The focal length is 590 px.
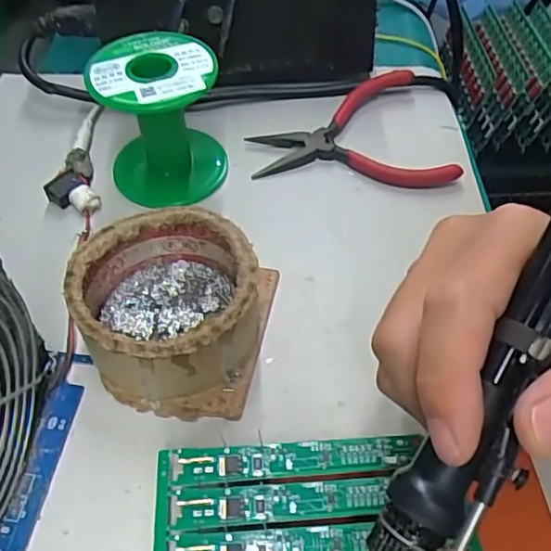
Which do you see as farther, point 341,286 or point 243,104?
point 243,104

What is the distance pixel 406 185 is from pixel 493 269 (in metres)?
0.185

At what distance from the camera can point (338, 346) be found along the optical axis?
0.944 ft

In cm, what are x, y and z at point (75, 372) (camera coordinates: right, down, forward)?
(-9.5, 4.6, 28.0)

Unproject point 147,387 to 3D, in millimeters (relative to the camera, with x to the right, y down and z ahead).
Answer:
(-59, 51, 270)

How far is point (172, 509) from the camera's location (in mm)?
229

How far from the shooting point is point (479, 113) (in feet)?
2.335

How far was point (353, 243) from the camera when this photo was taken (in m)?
0.333

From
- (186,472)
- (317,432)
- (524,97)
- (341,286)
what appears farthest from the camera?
(524,97)

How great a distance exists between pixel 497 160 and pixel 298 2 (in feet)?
1.563

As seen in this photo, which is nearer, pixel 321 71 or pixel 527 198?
pixel 321 71

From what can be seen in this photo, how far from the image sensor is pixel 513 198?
0.726 m

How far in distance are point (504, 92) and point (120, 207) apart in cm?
52.8

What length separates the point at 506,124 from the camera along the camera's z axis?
723 mm

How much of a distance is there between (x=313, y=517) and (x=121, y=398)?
4.07 inches

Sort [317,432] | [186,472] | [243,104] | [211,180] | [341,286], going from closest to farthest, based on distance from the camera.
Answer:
1. [186,472]
2. [317,432]
3. [341,286]
4. [211,180]
5. [243,104]

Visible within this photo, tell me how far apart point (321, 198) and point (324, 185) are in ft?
0.035

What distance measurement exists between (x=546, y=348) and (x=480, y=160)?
2.089 ft

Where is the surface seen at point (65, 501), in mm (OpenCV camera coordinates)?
(-87, 94, 244)

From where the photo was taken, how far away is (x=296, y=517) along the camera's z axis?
0.746 feet

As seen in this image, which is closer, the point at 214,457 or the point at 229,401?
the point at 214,457

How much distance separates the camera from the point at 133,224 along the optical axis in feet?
0.935

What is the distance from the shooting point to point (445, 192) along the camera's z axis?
0.350 meters
